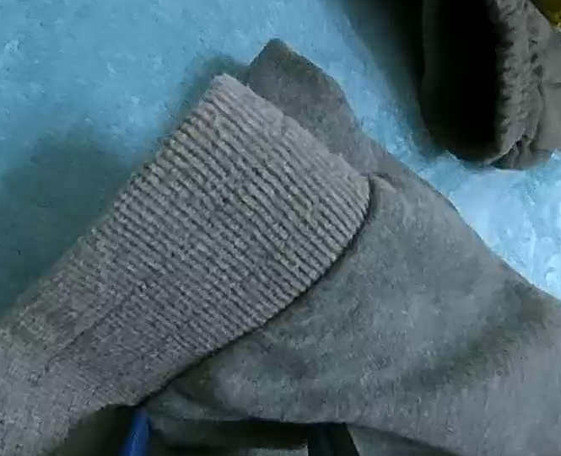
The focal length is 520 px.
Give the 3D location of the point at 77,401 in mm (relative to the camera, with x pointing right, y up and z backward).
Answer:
(-41, -35, -94)

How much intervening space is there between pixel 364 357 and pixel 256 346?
0.024m

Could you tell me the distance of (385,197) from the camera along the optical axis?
104 millimetres

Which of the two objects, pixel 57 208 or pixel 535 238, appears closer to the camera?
pixel 57 208

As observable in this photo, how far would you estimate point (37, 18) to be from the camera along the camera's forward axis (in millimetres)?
103

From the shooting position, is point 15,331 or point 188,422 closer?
point 15,331

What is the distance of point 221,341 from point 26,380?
0.129 feet

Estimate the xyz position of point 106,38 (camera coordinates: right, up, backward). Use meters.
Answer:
(-0.040, 0.047, -0.114)

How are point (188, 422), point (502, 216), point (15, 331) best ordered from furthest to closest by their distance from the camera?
point (502, 216) → point (188, 422) → point (15, 331)

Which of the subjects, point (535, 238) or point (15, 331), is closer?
point (15, 331)

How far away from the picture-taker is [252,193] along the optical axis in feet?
0.305

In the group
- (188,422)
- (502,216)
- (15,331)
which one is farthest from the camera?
(502,216)

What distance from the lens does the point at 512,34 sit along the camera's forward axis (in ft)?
0.476

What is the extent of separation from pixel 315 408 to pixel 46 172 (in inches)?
3.07

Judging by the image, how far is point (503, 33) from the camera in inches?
5.74

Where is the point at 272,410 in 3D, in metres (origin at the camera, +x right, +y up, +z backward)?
(-0.001, -0.037, -0.102)

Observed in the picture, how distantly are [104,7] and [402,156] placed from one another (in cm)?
11.0

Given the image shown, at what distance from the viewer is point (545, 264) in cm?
25.6

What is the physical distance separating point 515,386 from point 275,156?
3.48 inches

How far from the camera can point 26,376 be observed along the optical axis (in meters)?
0.088

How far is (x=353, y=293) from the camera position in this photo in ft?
0.337

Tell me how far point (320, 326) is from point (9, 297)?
6.7 centimetres

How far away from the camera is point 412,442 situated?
116 millimetres
